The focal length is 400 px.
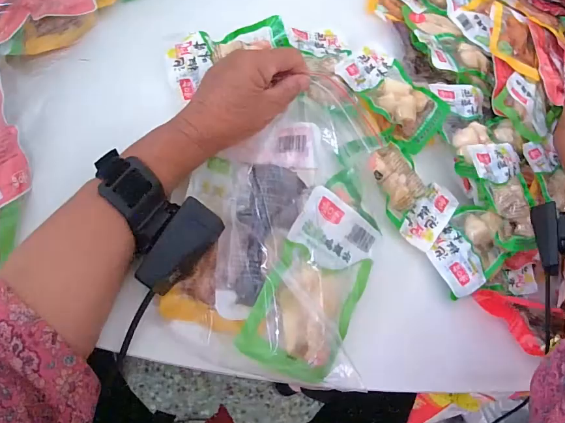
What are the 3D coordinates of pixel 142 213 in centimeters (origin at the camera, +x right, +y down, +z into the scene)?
(-9.4, 0.1, 25.8)

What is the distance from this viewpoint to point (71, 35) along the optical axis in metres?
0.323

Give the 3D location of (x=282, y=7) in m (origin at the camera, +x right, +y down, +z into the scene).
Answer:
(-0.008, -0.234, 0.419)

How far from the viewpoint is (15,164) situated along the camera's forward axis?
0.259m

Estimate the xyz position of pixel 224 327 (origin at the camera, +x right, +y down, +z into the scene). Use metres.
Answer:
(-0.041, 0.079, 0.266)

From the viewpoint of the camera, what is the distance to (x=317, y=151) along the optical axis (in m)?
0.332

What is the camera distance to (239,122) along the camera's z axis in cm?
28.9

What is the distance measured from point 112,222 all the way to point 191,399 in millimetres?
834

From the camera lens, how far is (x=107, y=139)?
0.289 m

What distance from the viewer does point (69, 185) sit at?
0.273 metres

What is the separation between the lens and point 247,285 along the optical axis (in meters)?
0.283

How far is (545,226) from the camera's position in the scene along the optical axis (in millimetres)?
327

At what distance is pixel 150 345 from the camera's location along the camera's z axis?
26.2 cm

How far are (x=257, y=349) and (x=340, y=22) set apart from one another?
0.375 metres
